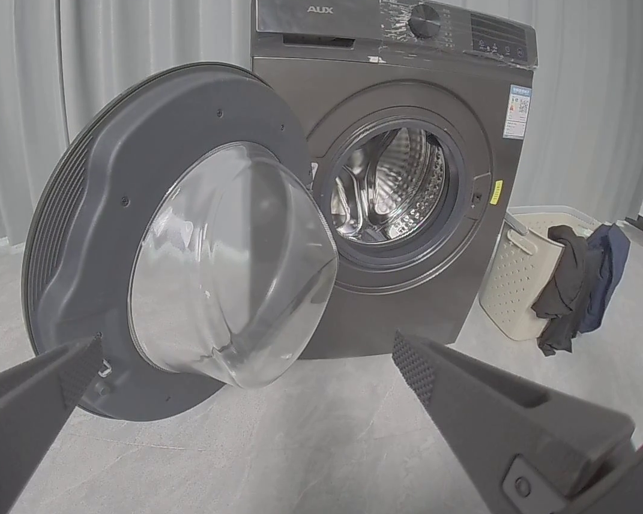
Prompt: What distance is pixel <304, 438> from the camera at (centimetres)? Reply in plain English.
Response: Pixel <304, 438> has a depth from the camera of 66.2 cm.

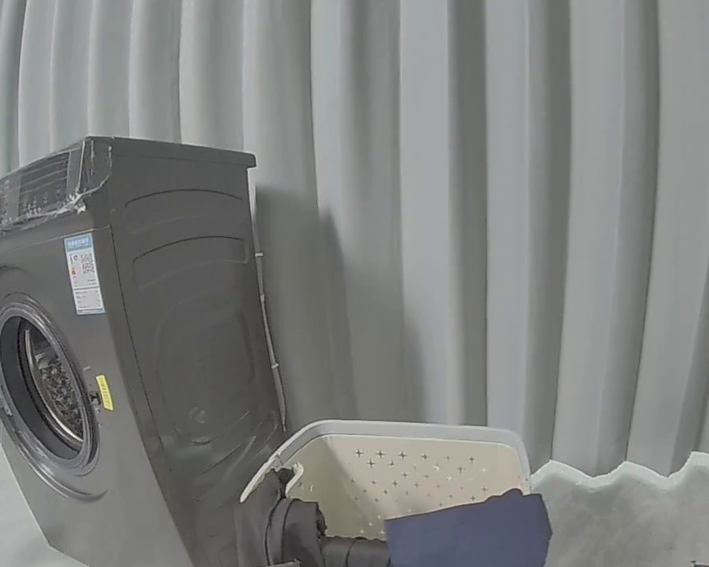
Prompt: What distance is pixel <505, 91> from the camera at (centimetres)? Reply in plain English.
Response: Pixel <505, 91> has a depth from the camera of 85.9 cm.

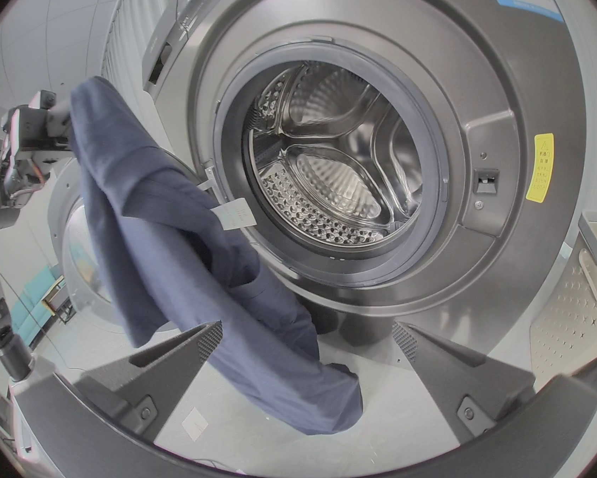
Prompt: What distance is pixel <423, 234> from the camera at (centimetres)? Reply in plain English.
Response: Pixel <423, 234> has a depth from the camera of 15.9 cm.

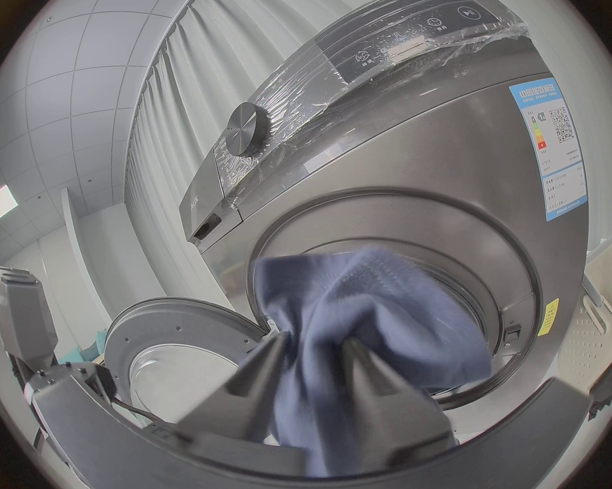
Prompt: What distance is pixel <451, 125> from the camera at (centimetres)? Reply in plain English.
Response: Pixel <451, 125> has a depth from the camera of 8.5 cm.

